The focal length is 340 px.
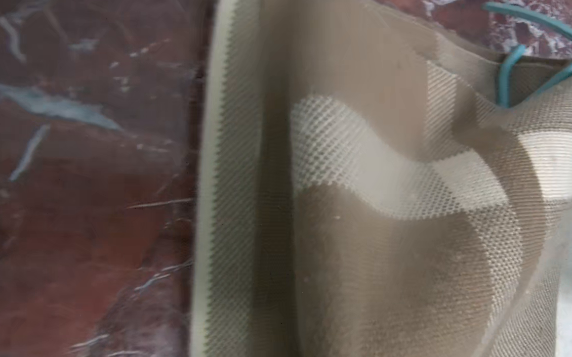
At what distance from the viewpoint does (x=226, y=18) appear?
150mm

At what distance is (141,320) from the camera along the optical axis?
0.15 m

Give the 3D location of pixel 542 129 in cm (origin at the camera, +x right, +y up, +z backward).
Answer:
(13.0, 2.4, -15.7)

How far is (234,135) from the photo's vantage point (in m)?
0.15

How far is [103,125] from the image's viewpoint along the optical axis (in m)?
0.15

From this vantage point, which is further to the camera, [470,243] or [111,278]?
[111,278]

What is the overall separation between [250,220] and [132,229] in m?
0.05

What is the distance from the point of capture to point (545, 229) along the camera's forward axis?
146 mm

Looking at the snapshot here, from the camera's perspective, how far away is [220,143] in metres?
0.15

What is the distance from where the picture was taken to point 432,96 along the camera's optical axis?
0.17 metres

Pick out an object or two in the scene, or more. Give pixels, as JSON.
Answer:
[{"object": "scarf", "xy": [400, 214]}]

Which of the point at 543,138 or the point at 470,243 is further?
the point at 543,138

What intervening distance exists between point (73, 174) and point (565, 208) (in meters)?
0.23

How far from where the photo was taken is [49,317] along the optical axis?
0.467 ft

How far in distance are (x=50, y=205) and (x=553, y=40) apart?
37.8 centimetres

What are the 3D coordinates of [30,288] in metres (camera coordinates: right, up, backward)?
(-0.095, -0.040, -0.141)

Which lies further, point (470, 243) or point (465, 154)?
point (465, 154)

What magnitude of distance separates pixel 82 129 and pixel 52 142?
1.1 cm
